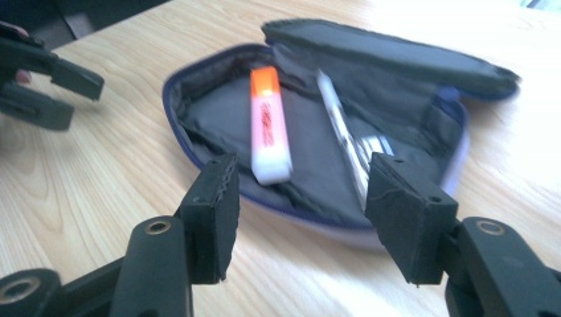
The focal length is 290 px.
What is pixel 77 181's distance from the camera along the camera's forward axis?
22.6cm

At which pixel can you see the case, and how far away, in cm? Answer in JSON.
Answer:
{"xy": [212, 112], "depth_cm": 24.5}

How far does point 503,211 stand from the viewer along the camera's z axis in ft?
0.575

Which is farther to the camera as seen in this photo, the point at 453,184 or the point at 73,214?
the point at 73,214

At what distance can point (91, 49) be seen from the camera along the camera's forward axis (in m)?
0.375

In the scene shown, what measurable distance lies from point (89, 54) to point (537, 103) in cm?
48.0

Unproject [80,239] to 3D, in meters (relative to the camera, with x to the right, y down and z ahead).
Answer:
(-0.135, 0.055, 0.192)

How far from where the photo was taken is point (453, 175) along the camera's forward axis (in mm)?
152

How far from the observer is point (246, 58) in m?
0.276

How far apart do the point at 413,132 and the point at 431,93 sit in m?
0.031

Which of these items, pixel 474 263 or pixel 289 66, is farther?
pixel 289 66

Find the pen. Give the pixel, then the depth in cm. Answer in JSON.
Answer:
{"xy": [344, 132], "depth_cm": 20.2}

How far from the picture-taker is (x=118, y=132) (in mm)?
259

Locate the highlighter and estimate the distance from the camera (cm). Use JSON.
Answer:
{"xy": [267, 124], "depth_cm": 20.5}

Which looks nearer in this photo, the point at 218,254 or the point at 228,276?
the point at 218,254

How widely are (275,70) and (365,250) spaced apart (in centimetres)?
16.7

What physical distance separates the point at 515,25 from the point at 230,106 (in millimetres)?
322

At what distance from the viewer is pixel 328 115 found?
0.777 feet

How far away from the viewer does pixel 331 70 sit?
0.814 feet

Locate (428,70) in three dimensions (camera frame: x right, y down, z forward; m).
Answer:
(0.103, -0.061, 0.200)
